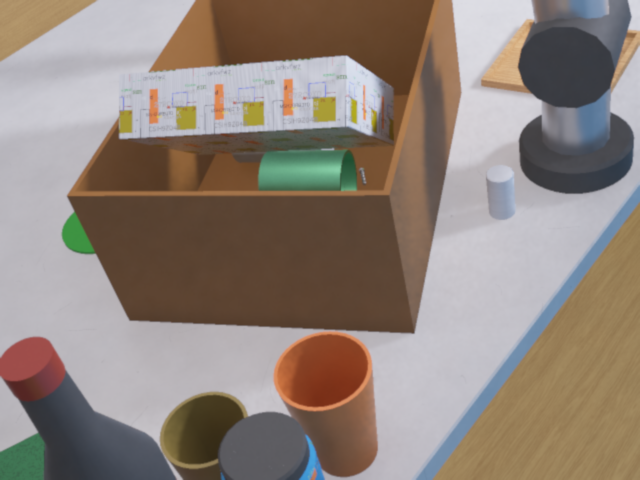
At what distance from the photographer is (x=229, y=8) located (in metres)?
1.08

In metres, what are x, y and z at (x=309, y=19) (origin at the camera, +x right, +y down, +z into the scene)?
(-0.013, -0.270, 1.062)

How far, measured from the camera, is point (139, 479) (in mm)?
508

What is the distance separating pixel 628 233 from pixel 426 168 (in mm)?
979

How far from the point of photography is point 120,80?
31.53 inches

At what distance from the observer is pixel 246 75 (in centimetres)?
76.0

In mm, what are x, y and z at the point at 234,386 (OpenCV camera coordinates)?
(-80, 136, 809)

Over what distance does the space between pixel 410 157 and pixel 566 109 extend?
0.20 meters

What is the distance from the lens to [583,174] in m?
0.89

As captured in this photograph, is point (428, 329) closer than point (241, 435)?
No

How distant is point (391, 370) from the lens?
30.96 inches

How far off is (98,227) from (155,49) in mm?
600

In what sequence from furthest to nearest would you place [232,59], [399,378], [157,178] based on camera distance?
[232,59] → [157,178] → [399,378]

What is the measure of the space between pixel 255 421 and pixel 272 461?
36 millimetres

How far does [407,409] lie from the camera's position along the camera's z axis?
0.75 metres

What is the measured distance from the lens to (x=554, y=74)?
83.1cm

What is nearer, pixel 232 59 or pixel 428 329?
pixel 428 329
